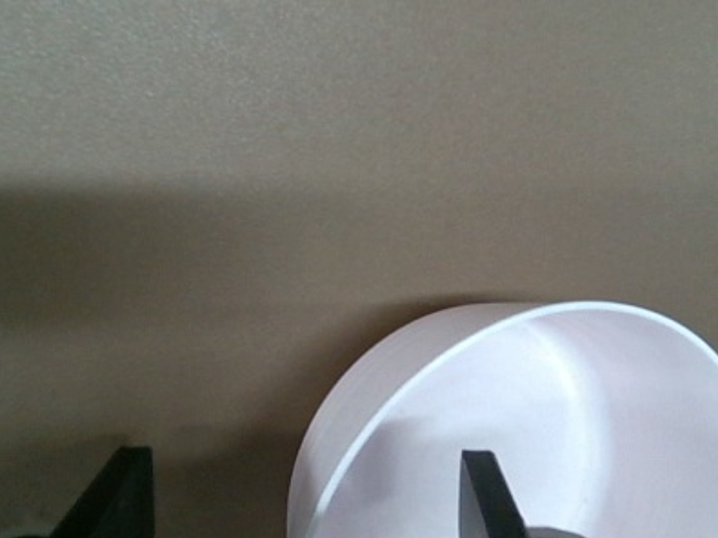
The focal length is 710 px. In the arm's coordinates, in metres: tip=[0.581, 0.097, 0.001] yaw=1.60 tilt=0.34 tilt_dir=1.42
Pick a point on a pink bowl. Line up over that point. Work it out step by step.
Pink bowl: at (618, 440)
Going straight down, the gripper lands at: (304, 472)
Offset right in the picture ≈ 0.093 m
Offset up in the picture ≈ -0.010 m, after correcting for the viewing angle (in raw pixels, the point is above the landing spot)
Picture right, in the arm's axes = (cos(yaw), sin(yaw)) = (cos(1.60), sin(1.60)) = (-0.029, 1.000)
Picture up, in the arm's axes = (-sin(yaw), cos(yaw)) = (-1.000, -0.029)
Move = offset right × picture right + offset up × picture up = 0.093 × (-0.029, 1.000) + (-0.010) × (-1.000, -0.029) = (0.007, 0.093) m
New position = tip + move = (0.581, 0.097) + (0.007, 0.093) = (0.588, 0.190) m
Distance to move = √(0.007² + 0.093²) = 0.093 m
Lined up already (within 0.02 m)? 0.093 ≥ 0.02, so no
